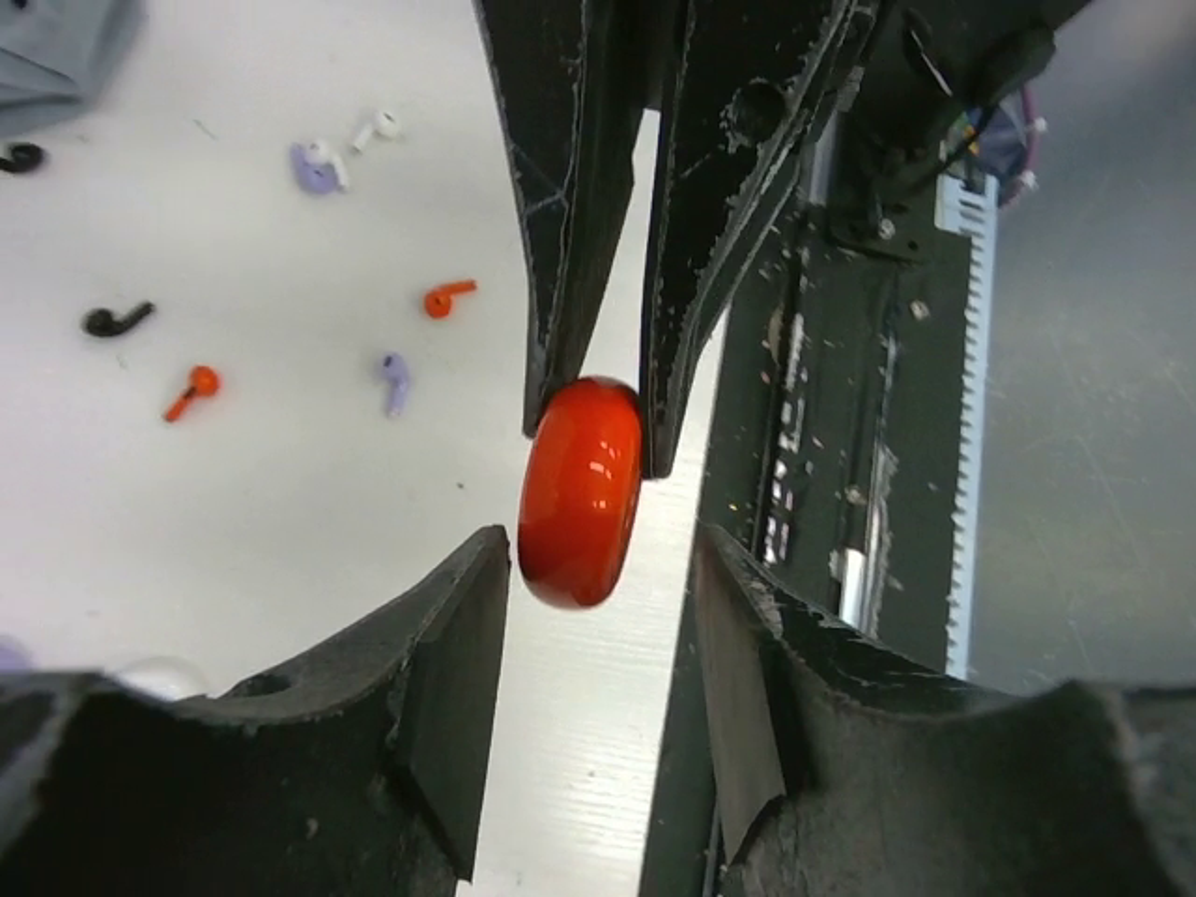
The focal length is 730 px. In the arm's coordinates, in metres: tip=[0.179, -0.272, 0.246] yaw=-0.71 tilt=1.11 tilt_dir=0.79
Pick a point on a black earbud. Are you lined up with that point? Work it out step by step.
Black earbud: at (101, 322)
Spot straight below the gripper: (597, 541)
Error right in the image ≈ -0.216 m
Error up in the image ≈ 0.127 m
Image right, in the arm's axes = (cos(yaw), sin(yaw)) = (cos(-0.71), sin(-0.71)) = (0.758, -0.652)
Image up, in the arm's axes = (-sin(yaw), cos(yaw)) = (0.652, 0.758)
Move = error right × image right + error up × image up = -0.216 × (0.758, -0.652) + 0.127 × (0.652, 0.758) = (-0.081, 0.237) m
New position = tip + move = (0.179, -0.272) + (-0.081, 0.237) = (0.098, -0.035) m
Length of the move = √((-0.081)² + 0.237²) = 0.250 m
Lined up (within 0.02 m)? 0.250 ≥ 0.02, so no
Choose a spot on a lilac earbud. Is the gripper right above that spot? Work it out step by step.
Lilac earbud: at (397, 372)
Spot straight below the gripper: (597, 541)
Error right in the image ≈ -0.073 m
Error up in the image ≈ 0.108 m
Image right, in the arm's axes = (cos(yaw), sin(yaw)) = (cos(-0.71), sin(-0.71)) = (0.758, -0.652)
Image up, in the arm's axes = (-sin(yaw), cos(yaw)) = (0.652, 0.758)
Move = error right × image right + error up × image up = -0.073 × (0.758, -0.652) + 0.108 × (0.652, 0.758) = (0.015, 0.129) m
New position = tip + move = (0.179, -0.272) + (0.015, 0.129) = (0.194, -0.143) m
Length of the move = √(0.015² + 0.129²) = 0.130 m
Lined up (within 0.02 m)? 0.130 ≥ 0.02, so no
